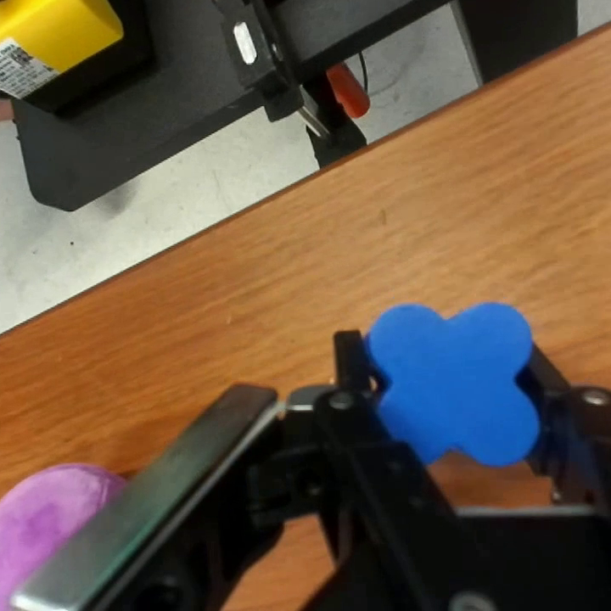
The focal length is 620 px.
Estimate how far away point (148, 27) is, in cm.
32.4
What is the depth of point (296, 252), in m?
0.234
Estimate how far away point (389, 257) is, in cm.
22.1
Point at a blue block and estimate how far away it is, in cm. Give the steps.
Pixel: (455, 381)
Edges: (383, 391), (516, 380)
Apparent span = sqrt((516 - 383)^2 + (391 - 380)^2) = 133 px
Real span: about 3.0 cm
Distance = focal length * real span / apparent span = 620 * 3.0 / 133 = 14.0 cm
